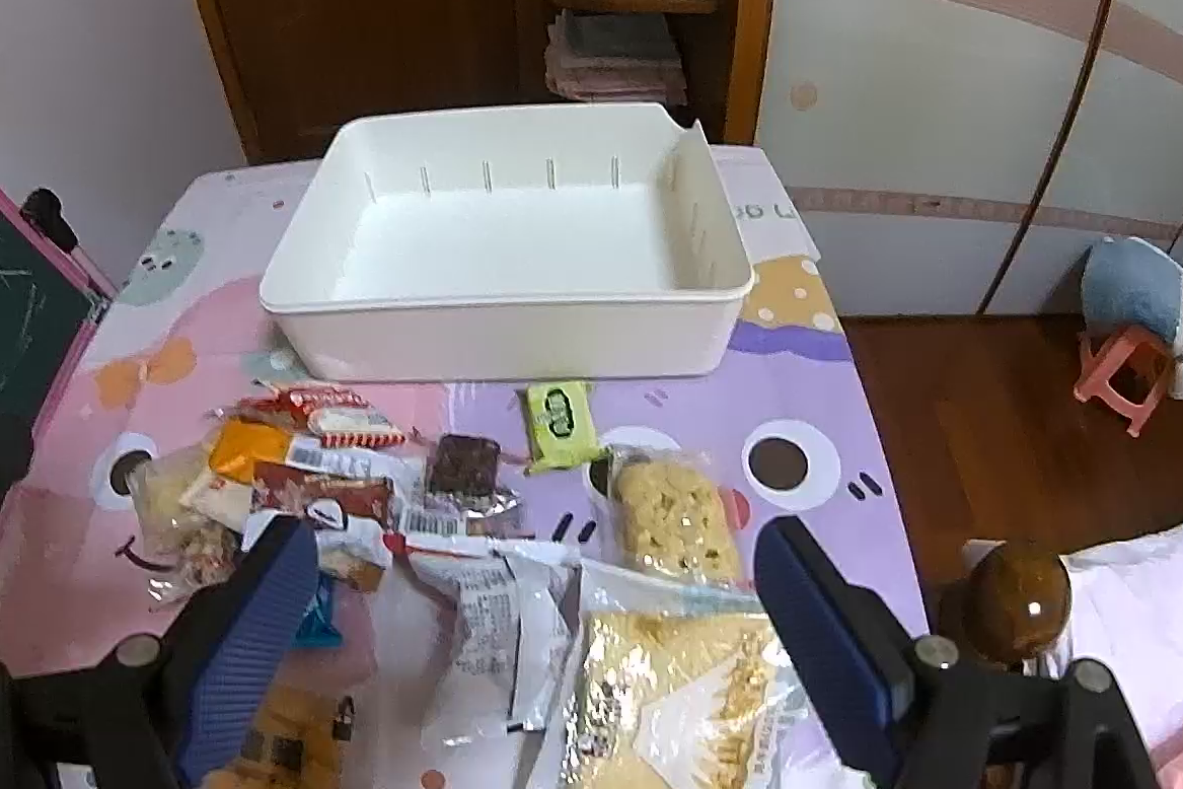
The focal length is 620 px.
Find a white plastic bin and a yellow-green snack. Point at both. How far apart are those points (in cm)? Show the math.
White plastic bin: at (496, 241), depth ≈ 52.9 cm
Yellow-green snack: at (559, 406), depth ≈ 39.3 cm
Gap across the image ≈ 13.8 cm
Depth gap = 52.9 - 39.3 = 13.6 cm
Distance = √(gap across the image² + depth gap²) = √(13.8² + 13.6²) = 19.4 cm
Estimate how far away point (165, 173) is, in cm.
130.2
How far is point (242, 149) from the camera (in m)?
1.68
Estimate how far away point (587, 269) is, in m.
0.50
